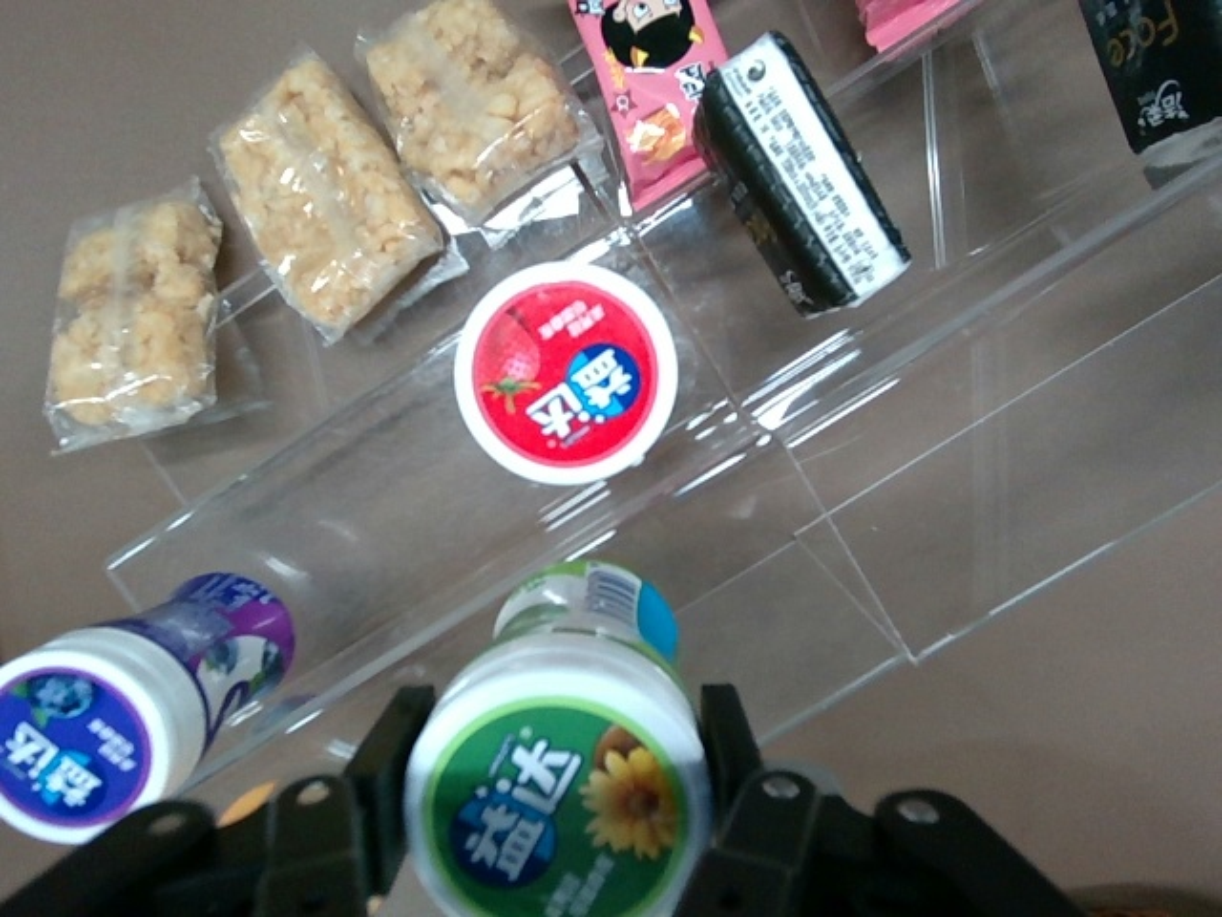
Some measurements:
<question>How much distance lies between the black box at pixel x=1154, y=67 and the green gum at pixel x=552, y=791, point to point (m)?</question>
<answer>0.258 m.</answer>
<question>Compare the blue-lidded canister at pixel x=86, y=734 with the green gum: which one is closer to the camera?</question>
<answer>The green gum.</answer>
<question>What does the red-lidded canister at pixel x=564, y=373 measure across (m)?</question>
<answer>0.055 m.</answer>
